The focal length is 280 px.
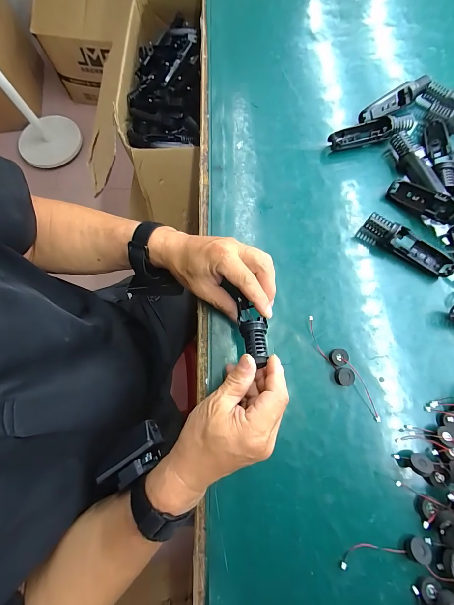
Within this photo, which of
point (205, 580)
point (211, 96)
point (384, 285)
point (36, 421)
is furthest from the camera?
point (211, 96)

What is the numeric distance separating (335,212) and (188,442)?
348 millimetres

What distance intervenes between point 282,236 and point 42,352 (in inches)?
12.20

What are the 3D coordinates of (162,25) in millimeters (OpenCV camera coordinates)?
(-174, -754, 760)

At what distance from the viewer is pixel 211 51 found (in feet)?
1.632

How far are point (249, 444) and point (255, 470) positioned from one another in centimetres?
10.2

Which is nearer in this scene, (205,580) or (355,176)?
(205,580)

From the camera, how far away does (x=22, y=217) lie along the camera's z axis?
0.304 metres

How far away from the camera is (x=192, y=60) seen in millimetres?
676

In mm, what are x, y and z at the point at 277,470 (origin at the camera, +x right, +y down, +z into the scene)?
(56, 186, 310)

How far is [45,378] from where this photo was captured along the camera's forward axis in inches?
9.83

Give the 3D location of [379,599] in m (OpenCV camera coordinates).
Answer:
(0.152, 0.296, 0.279)

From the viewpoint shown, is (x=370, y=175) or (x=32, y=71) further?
(x=32, y=71)

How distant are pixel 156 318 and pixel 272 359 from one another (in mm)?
332

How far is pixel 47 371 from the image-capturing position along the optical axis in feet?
0.833

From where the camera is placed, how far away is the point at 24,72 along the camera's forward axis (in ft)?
4.541

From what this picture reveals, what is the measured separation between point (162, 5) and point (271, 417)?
102.7 centimetres

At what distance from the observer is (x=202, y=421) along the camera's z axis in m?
0.257

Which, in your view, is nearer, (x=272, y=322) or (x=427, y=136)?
(x=272, y=322)

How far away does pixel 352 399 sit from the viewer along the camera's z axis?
328 mm

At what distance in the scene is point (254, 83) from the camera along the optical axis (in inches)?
18.41

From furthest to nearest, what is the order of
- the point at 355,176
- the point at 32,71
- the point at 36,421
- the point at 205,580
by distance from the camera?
the point at 32,71, the point at 355,176, the point at 205,580, the point at 36,421

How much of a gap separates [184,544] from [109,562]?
718 mm
